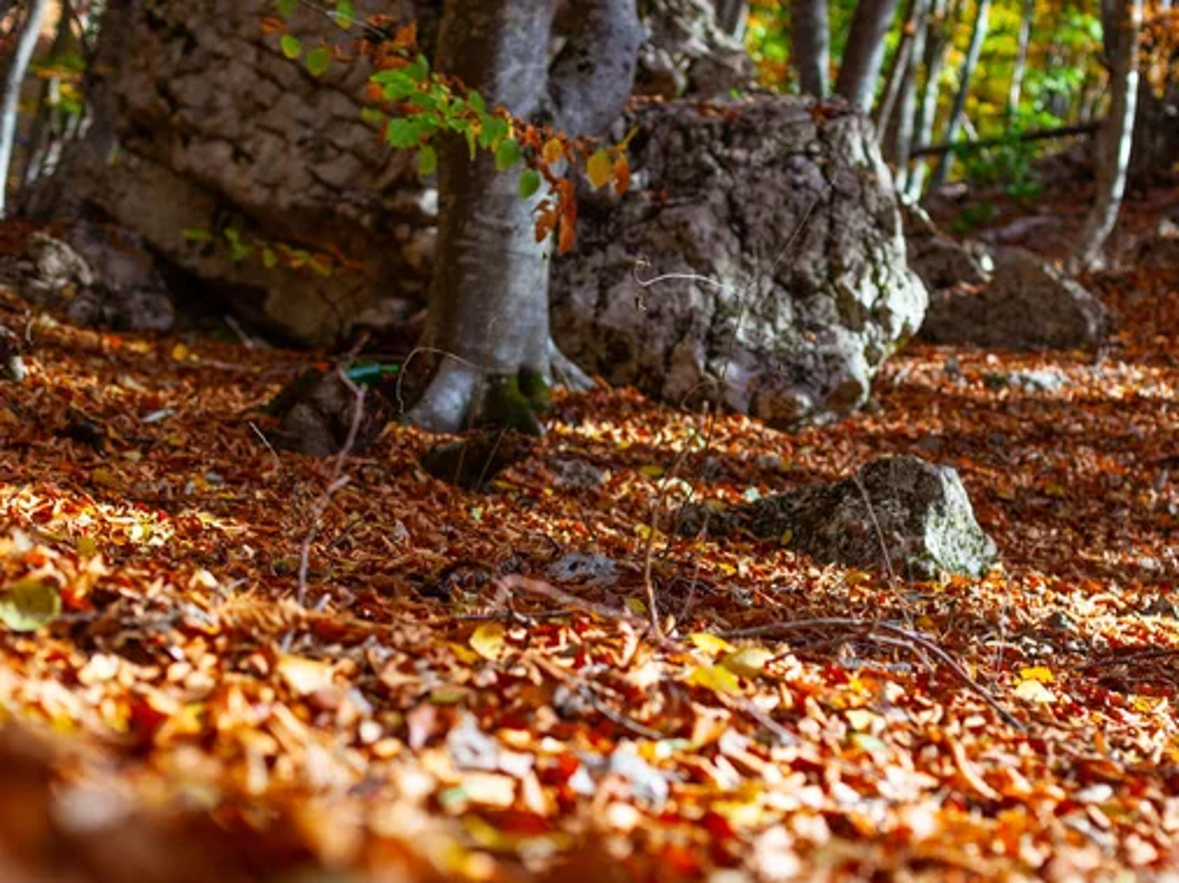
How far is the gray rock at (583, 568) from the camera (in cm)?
368.8
